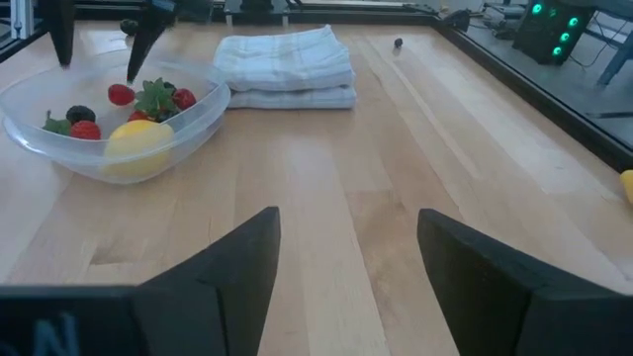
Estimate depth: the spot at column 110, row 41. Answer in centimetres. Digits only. 51
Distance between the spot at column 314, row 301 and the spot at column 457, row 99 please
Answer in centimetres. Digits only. 34
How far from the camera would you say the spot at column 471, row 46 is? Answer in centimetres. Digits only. 54
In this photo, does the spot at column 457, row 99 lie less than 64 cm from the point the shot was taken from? yes
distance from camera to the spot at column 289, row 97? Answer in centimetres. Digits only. 37
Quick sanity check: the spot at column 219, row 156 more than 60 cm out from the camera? no
